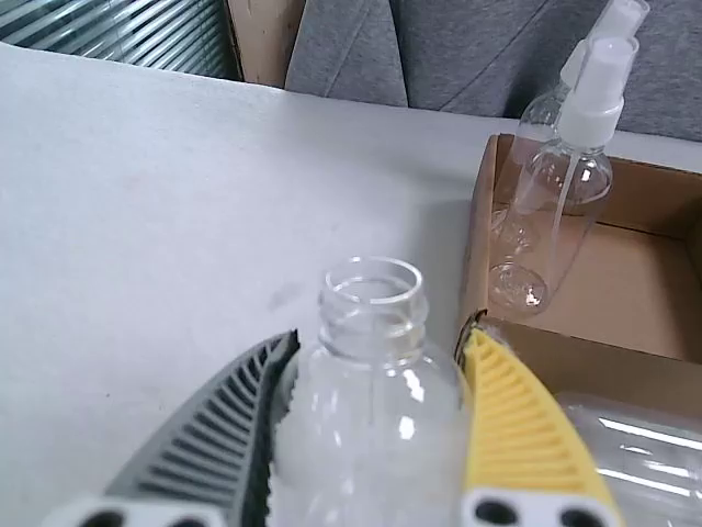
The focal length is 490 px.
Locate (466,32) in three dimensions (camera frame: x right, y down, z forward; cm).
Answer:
(9.1, -18.5, 39.5)

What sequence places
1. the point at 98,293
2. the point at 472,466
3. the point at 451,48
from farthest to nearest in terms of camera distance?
the point at 451,48 → the point at 98,293 → the point at 472,466

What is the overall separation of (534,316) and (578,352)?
70mm

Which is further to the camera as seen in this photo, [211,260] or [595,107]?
[211,260]

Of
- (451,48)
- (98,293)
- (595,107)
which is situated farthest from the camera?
(451,48)

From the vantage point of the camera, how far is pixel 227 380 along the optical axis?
0.11m

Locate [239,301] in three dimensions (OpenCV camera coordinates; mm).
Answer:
(-63, 20, 277)

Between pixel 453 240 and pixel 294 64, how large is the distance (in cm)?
22.7

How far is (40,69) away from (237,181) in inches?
10.85

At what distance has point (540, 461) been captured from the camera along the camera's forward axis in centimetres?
8.7

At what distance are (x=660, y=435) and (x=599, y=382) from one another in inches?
1.44

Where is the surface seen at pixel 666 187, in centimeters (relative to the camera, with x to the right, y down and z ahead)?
(19.8, -4.9, 31.2)

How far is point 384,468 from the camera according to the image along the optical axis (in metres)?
0.10

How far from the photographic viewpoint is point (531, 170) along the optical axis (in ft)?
0.78

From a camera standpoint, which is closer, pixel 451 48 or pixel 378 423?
pixel 378 423

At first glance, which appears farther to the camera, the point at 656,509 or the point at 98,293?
the point at 98,293

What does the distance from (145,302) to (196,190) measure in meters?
0.11

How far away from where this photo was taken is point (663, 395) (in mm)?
217

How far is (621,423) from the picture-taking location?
22.4 cm

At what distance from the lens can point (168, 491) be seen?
7.8cm

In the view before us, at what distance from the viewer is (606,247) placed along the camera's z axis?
32.7 centimetres

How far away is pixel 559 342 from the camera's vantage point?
20.9 centimetres

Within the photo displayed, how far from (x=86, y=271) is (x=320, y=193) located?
0.16 m
